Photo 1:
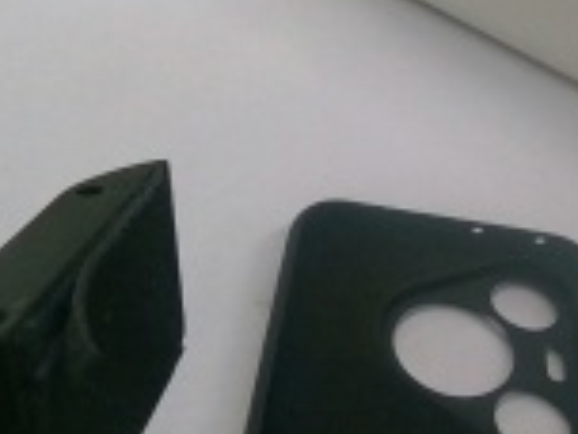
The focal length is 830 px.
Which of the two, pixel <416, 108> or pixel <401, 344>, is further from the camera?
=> pixel <416, 108>
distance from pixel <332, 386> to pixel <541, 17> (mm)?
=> 168
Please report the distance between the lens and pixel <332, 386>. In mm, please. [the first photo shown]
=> 178
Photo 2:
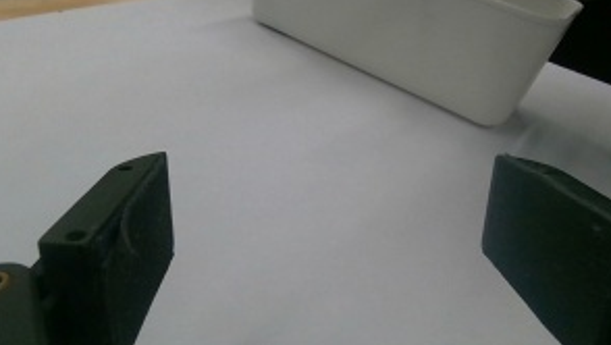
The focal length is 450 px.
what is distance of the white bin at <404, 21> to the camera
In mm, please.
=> 364
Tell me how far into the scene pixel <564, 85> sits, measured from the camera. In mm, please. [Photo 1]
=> 286
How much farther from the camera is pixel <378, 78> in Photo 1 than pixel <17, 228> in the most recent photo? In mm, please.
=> 78
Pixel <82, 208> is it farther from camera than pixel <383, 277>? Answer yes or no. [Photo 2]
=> No
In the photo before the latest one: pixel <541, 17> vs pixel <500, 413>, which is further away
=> pixel <541, 17>
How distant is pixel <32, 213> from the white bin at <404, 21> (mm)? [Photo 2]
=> 295
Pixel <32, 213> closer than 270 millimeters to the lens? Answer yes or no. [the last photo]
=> Yes
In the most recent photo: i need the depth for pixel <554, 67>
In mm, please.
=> 515
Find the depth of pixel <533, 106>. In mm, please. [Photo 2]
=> 424
